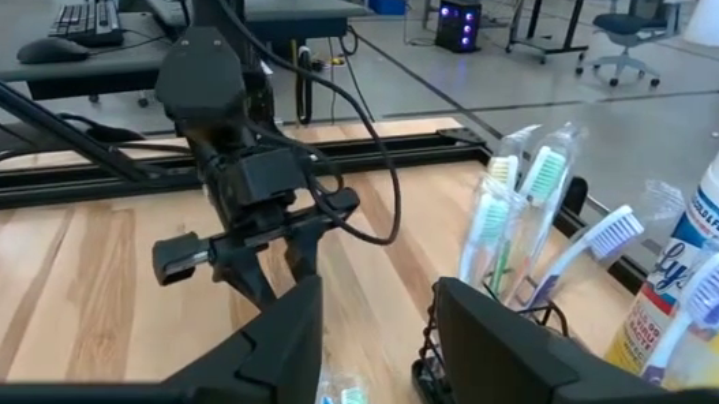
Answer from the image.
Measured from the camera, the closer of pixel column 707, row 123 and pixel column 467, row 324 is pixel column 467, row 324.
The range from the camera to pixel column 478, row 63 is 175.3 inches.
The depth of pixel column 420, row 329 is 16.0 inches.
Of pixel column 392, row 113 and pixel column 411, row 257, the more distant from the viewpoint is pixel column 392, row 113.
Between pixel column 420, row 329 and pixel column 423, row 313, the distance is 0.8 inches.
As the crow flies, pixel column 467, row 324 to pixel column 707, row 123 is 165.6 inches.
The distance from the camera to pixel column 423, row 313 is 16.7 inches.
